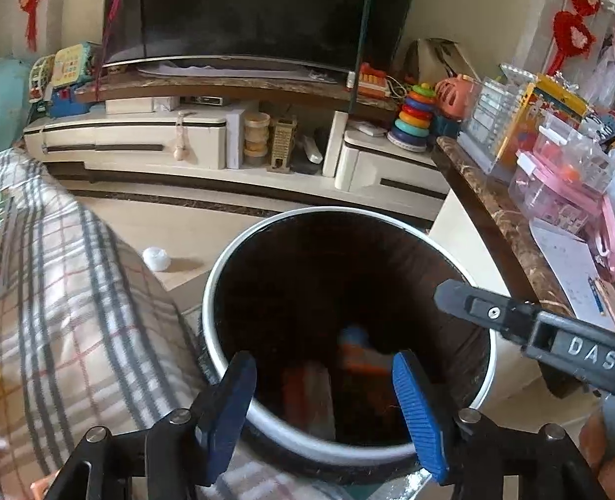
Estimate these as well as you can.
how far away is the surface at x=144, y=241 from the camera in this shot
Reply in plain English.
92.3 cm from the camera.

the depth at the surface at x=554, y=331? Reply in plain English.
7.7 cm, roughly.

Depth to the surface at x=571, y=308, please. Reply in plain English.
29.7 cm or so.

